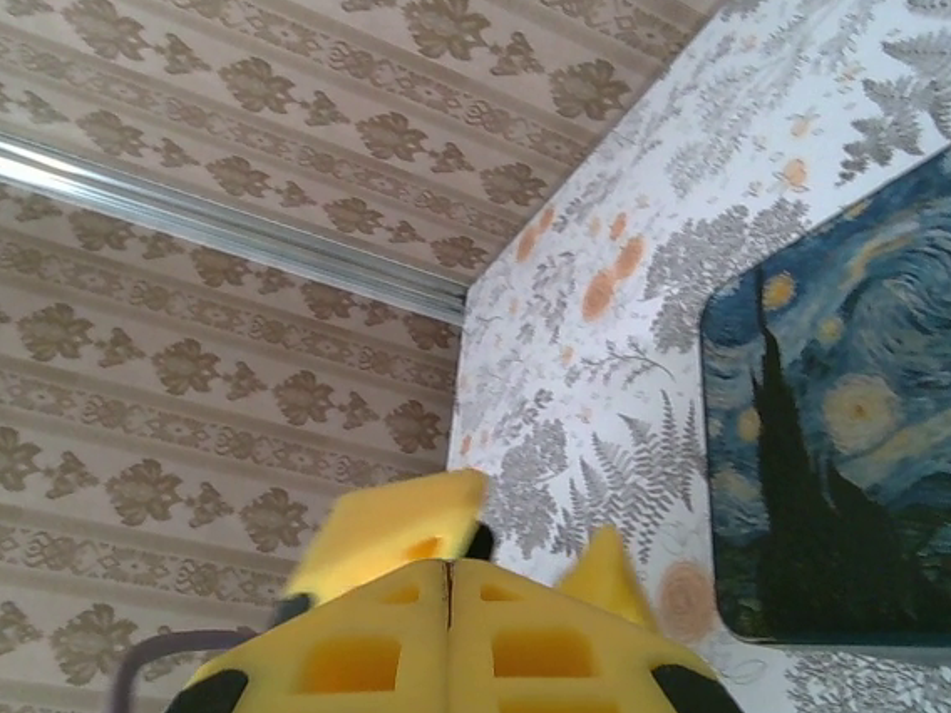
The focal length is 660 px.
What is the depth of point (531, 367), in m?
0.574
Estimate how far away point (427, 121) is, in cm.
63.3
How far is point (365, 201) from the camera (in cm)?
75.1
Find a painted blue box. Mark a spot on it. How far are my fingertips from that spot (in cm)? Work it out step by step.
Where the fingertips would meet: pixel (448, 591), depth ≈ 9.3 cm
Painted blue box: pixel (837, 446), depth ≈ 18.7 cm
Forward = object depth − fingertip depth = 18.7 − 9.3 = 9.4 cm
Right of the fingertips ≈ 11.4 cm
Down from the fingertips ≈ -0.6 cm
Straight-line distance = √(forward² + right² + down²) = √(9.4² + 11.4² + (-0.6)²) = 14.8 cm
